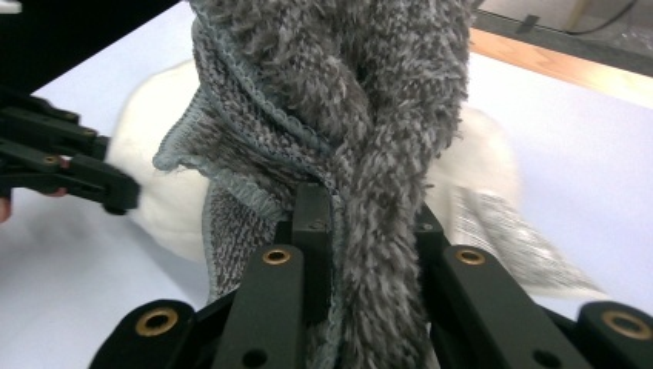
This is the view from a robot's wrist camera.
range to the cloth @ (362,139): 9.0 centimeters.
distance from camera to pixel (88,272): 25.8 centimeters.
